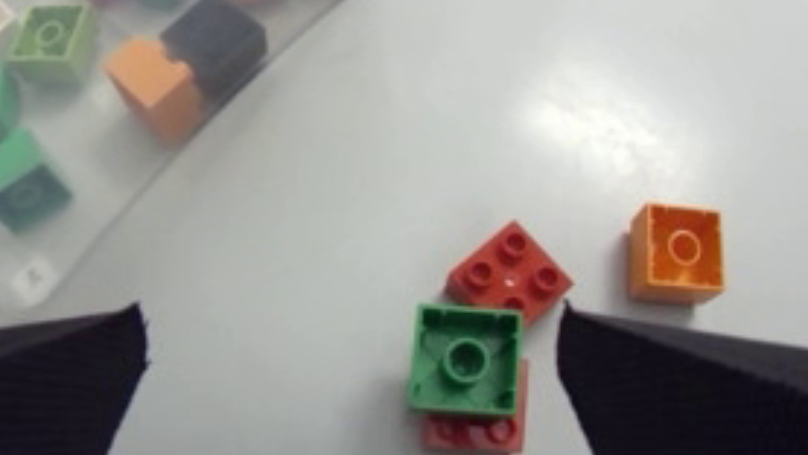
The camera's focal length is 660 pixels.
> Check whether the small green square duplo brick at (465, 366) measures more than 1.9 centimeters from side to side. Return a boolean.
true
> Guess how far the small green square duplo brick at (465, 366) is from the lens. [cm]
The camera is 19.7 centimeters from the small green square duplo brick at (465, 366).
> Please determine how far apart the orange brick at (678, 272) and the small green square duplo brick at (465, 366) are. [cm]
Somewhere around 8.8 centimeters.
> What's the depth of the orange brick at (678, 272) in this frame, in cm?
Roughly 21.6 centimeters from the viewpoint.
